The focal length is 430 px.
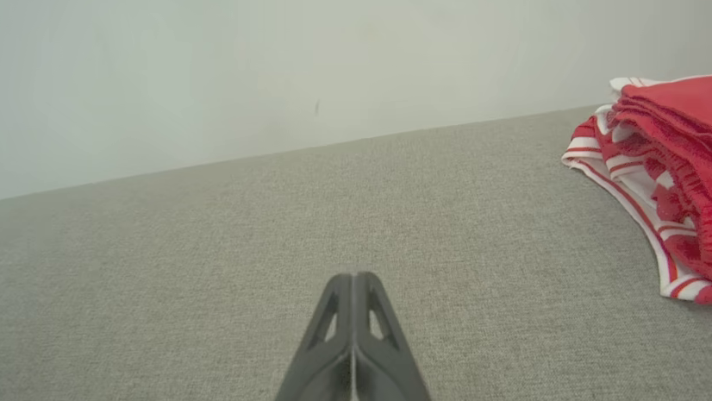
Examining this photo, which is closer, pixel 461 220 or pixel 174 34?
pixel 461 220

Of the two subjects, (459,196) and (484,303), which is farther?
(459,196)

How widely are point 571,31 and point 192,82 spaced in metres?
0.52

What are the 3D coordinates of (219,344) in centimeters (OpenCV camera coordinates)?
(-7.6, 7.9, 22.5)

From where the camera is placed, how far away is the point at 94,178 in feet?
2.35

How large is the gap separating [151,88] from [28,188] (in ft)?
1.02

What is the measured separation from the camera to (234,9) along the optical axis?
592mm

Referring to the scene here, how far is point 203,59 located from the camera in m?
0.62

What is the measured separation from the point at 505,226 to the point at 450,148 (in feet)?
0.46

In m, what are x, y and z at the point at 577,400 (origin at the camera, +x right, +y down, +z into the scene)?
(0.095, 0.084, 0.164)

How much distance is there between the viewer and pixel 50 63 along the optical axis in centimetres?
64.0

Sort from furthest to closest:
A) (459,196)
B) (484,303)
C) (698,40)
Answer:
(698,40)
(459,196)
(484,303)

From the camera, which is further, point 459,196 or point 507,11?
point 507,11

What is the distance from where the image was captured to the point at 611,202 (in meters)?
0.27

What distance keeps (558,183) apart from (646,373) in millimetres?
161

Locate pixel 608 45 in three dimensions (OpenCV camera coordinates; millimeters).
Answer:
(330, -201, 574)

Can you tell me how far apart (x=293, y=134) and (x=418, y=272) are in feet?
1.50

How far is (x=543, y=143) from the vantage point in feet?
1.23

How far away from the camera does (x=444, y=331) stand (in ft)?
0.67

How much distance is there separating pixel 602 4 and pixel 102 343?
64.3 cm

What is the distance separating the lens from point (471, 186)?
1.049 ft

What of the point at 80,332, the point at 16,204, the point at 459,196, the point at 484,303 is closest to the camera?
the point at 484,303

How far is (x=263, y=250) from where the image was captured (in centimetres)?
29.3
